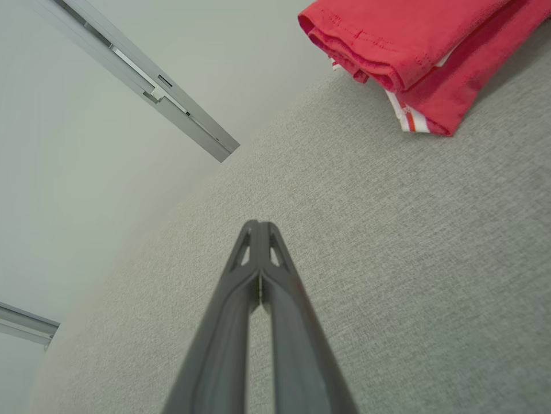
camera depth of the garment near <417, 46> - 17.3 centimetres.
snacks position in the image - No snacks in view.
